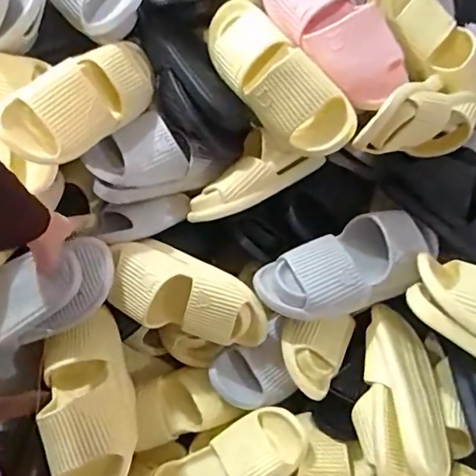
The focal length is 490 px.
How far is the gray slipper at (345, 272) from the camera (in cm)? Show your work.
Edges: (272, 309), (430, 229)
Physical span across the view ≈ 25.8 cm
Apparent span = sqrt((430 - 272)^2 + (309 - 229)^2) = 177 px
Distance = focal length * physical span / apparent span = 490 * 25.8 / 177 = 71.4 cm
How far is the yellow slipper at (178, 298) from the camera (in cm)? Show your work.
Edges: (114, 261), (267, 332)
Physical span across the view ≈ 24.4 cm
Apparent span = sqrt((267 - 114)^2 + (332 - 261)^2) = 169 px
Distance = focal length * physical span / apparent span = 490 * 24.4 / 169 = 70.7 cm
